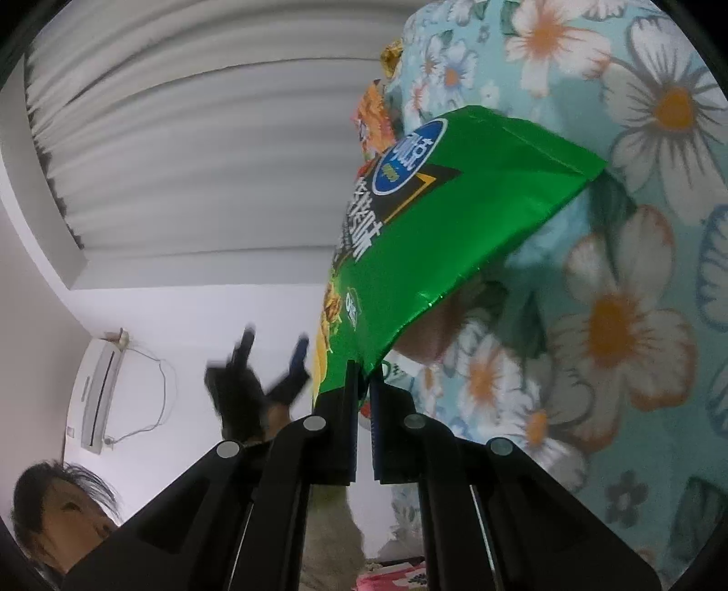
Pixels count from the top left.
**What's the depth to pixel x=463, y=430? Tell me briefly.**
0.17 m from the camera.

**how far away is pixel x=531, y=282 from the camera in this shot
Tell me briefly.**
0.11 m, roughly.

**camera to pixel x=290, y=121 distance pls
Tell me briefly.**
I'd say 0.93 m.

